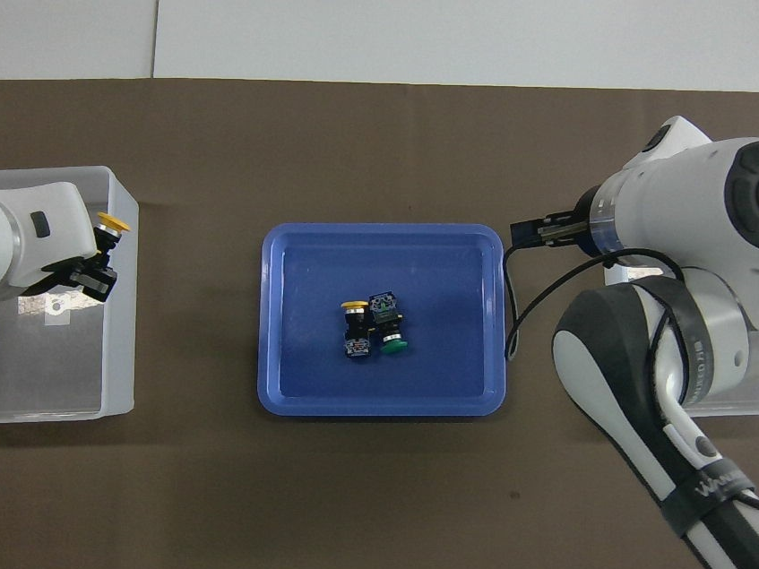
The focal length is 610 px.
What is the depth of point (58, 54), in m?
0.938
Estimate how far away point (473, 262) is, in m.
0.890
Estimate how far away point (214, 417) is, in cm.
85.7
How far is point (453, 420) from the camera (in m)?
0.859
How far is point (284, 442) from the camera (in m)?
0.856
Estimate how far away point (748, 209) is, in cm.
38.0
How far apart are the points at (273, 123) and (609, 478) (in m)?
0.712
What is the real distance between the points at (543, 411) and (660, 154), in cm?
43.4
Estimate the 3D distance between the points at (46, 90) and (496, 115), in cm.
68.3
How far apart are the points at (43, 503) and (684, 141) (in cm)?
88.6
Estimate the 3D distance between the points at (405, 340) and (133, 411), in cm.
38.8
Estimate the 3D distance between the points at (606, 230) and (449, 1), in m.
0.621
